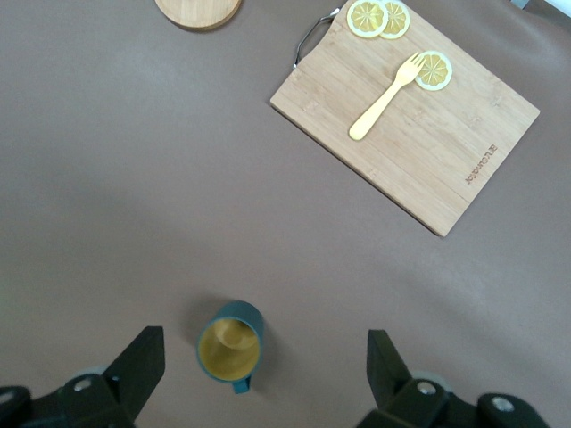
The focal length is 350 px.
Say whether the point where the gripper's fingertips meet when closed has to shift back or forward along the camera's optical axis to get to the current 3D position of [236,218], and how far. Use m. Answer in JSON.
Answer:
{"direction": "forward", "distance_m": 0.357}

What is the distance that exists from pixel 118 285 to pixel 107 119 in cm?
25.2

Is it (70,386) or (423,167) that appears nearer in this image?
(70,386)

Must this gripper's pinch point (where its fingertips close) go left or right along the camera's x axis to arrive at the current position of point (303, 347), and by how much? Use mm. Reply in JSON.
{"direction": "right", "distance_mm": 34}

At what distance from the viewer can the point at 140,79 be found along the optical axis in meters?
0.52

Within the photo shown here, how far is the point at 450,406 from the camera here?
0.10m

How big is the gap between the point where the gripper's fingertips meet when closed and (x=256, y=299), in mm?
365

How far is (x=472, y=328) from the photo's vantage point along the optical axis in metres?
0.53

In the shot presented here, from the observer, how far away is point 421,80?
0.50 m

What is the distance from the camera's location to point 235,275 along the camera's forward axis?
522 mm

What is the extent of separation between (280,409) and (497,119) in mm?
546

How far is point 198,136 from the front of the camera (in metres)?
0.52

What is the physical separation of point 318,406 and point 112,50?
62.3 centimetres

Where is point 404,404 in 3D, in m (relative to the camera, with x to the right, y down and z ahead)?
(0.033, 0.053, 0.097)

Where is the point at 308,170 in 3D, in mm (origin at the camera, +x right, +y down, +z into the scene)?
(30, -71, 521)

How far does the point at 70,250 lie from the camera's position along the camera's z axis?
0.52 metres

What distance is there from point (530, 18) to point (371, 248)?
420mm

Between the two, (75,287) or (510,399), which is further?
(75,287)

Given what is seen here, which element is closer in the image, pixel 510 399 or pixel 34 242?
pixel 510 399

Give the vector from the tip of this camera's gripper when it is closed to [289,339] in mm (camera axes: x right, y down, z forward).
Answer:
(12, 122, 359)

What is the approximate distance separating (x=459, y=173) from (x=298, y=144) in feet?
0.80

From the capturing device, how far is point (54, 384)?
0.52m

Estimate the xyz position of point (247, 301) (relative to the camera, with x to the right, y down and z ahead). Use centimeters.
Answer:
(-6.1, 12.7, 52.2)

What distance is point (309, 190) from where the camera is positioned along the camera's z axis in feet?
1.71

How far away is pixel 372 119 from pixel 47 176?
0.49m
